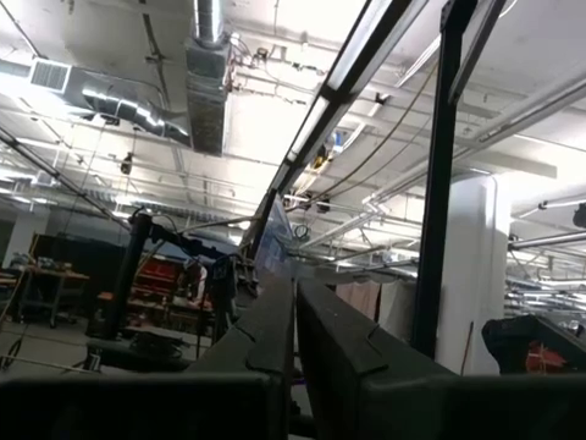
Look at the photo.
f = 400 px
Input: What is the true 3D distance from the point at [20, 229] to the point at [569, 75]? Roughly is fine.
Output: Roughly 18 feet.
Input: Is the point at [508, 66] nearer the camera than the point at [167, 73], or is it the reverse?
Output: The point at [508, 66].
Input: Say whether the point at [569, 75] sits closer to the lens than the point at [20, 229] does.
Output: Yes.
